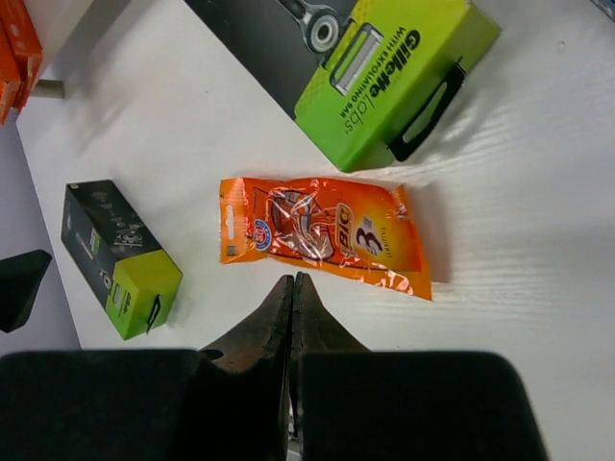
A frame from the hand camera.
What's the distance to point <424, 347> from the camera position?
Answer:
26.2 centimetres
Could you tell me how far apart point <424, 347> and point <145, 187> really are?
Answer:
36.1 centimetres
What's the camera depth reading for point <145, 187>?
Answer:
45.3 centimetres
Could you check if point <112, 320> is closer to the camera than 100 centimetres? Answer yes or no.
Answer:
Yes
In this photo, does point <232, 137> lie less than 70 centimetres from the point the shot was taken from? Answer yes or no.
Answer:
Yes
